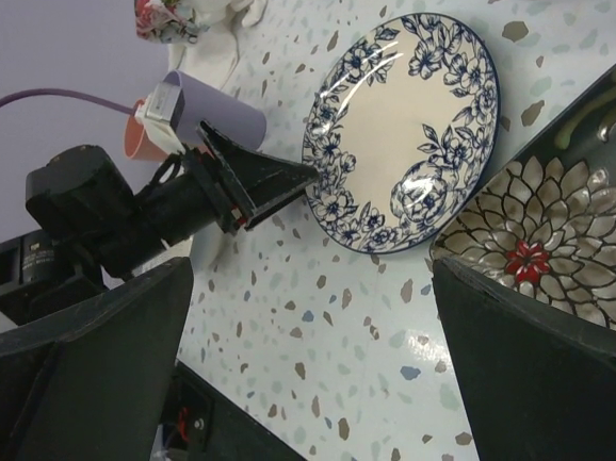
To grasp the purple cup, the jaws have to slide left.
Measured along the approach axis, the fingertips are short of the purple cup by thirty-five centimetres.
